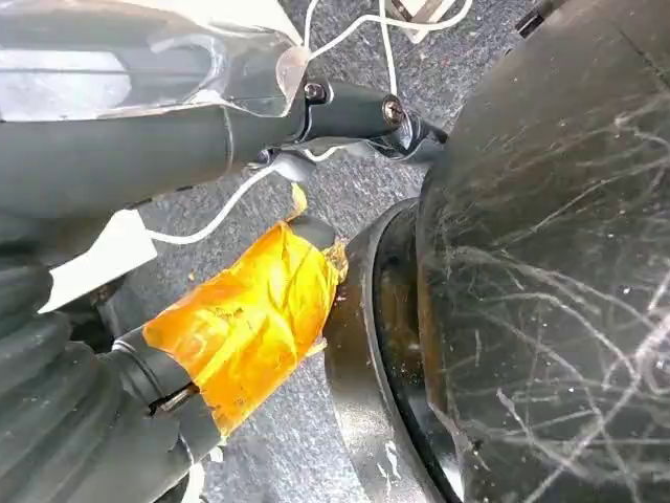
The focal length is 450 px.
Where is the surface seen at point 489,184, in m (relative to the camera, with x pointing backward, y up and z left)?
(-0.063, 0.010, -0.022)

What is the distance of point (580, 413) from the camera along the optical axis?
1.52 inches

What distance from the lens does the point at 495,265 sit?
0.175ft

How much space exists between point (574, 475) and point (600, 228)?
0.079ft

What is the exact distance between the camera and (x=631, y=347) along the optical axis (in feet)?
0.122

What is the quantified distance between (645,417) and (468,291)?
0.95 inches

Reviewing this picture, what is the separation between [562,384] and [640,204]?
19 mm

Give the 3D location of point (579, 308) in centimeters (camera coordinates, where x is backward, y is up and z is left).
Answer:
(-4.2, -0.6, -2.4)

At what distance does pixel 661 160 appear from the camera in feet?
0.136

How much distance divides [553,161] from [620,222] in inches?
0.58

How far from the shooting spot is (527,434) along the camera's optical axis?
0.137 ft

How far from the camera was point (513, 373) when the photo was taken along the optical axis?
45 millimetres

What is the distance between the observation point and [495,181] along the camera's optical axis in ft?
0.204

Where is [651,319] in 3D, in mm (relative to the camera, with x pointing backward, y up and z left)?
(-37, -6, -28)

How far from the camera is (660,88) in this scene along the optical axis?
0.046 m

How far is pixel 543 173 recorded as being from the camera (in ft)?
0.180
